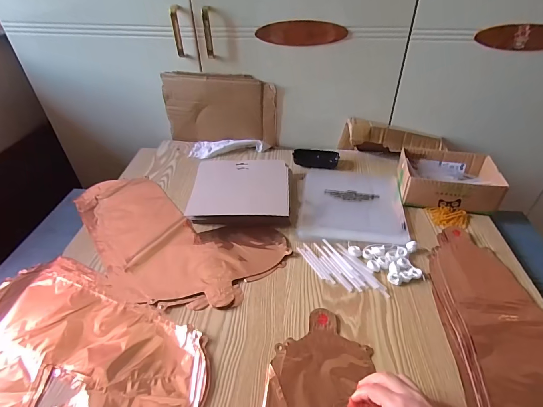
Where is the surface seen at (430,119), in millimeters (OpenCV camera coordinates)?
(427, -227, 853)

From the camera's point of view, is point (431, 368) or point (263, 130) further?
point (263, 130)

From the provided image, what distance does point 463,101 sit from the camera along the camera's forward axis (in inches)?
32.54

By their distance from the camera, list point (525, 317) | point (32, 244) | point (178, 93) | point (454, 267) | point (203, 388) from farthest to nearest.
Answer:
point (178, 93)
point (32, 244)
point (454, 267)
point (525, 317)
point (203, 388)

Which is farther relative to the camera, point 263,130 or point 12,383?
point 263,130

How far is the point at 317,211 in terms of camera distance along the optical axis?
0.65 metres

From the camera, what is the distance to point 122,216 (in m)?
0.67

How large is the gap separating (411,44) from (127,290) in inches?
29.67

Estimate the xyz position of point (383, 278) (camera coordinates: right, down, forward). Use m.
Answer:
(0.185, 0.123, 0.523)

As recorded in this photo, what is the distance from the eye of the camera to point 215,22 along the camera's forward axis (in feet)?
2.29

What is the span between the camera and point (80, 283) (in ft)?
1.75

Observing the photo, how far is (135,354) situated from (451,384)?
415mm

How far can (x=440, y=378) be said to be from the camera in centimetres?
40.6

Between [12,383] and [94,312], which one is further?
[94,312]

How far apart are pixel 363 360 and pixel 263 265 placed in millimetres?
212

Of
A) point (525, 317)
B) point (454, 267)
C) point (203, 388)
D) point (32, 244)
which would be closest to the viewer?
point (203, 388)

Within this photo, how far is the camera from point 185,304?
1.645ft

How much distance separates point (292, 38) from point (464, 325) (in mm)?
641

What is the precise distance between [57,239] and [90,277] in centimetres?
20.7

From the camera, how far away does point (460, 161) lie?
2.329 ft

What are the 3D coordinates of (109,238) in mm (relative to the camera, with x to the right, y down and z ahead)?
(-307, 66, 620)

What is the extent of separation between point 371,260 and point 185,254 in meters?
0.33

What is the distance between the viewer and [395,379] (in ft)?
1.20
